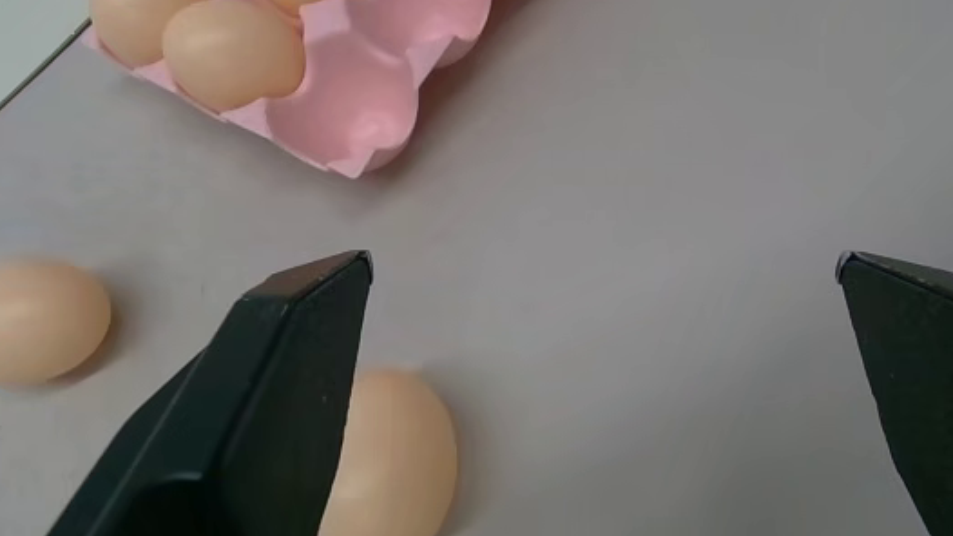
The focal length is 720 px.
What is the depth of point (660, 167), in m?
0.220
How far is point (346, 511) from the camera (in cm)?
15.6
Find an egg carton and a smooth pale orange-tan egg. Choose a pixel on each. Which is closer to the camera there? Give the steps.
Egg carton: at (375, 46), depth: about 23.3 cm
Smooth pale orange-tan egg: at (33, 314), depth: about 20.3 cm
Compare the depths: 20.3 < 23.3
Closer: smooth pale orange-tan egg
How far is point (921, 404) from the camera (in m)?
0.083
